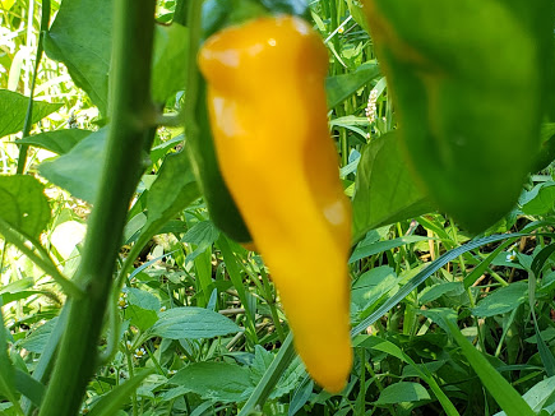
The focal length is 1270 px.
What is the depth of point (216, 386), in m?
0.658
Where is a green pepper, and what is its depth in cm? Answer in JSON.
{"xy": [204, 134], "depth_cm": 39.8}
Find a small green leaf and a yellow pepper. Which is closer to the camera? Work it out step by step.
Small green leaf: at (385, 188), depth ~ 47.6 cm
Yellow pepper: at (286, 176), depth ~ 36.6 cm
Depths: 36.6 < 47.6
Answer: yellow pepper
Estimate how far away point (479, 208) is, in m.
0.328
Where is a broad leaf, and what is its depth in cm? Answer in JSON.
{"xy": [84, 36], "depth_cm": 49.5}
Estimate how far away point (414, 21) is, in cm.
32.2
